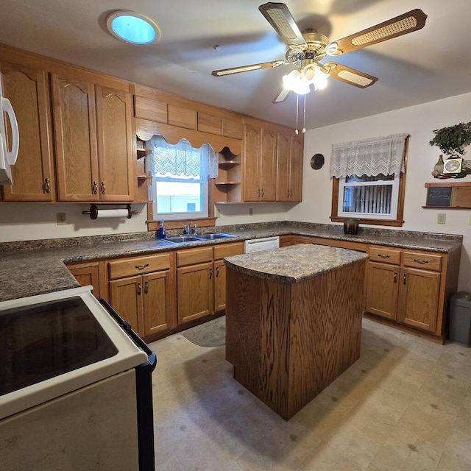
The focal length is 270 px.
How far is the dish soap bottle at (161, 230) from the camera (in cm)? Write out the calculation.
Edges: (160, 219), (162, 239)
Actual size: about 22.5 cm
Size in pixels = sqrt((162 - 160)^2 + (239 - 219)^2) = 20 px
Depth = focal length * actual size / size in pixels = 270 * 22.5 / 20 = 303.8 cm
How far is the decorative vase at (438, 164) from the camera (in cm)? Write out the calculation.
Edges: (439, 154), (437, 176)
Actual size: about 22.8 cm
Size in pixels = sqrt((439 - 437)^2 + (176 - 154)^2) = 22 px
Depth = focal length * actual size / size in pixels = 270 * 22.8 / 22 = 279.8 cm
